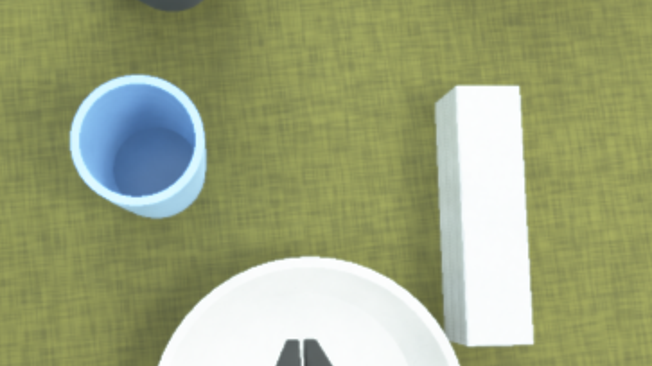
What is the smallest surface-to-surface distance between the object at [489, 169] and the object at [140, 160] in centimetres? 11.6
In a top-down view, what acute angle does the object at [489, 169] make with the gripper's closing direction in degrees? 90
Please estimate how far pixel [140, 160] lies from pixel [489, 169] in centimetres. 16.5
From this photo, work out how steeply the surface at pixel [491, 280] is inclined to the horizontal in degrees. 0
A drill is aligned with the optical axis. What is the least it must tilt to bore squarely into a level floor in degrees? 11
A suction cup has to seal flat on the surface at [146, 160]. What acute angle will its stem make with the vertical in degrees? 0
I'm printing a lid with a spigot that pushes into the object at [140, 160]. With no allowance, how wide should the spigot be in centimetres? 4.4
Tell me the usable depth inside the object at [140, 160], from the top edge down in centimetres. 7.3
